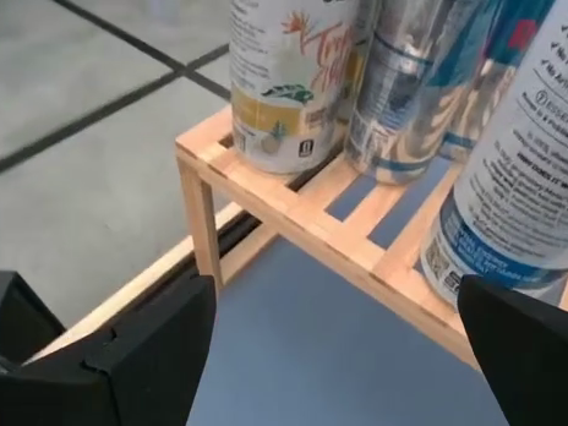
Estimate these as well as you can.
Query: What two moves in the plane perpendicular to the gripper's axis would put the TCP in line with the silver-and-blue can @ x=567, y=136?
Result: Right by 2.6 in; up by 1.6 in.
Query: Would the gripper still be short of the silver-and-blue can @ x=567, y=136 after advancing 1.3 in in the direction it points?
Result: No.
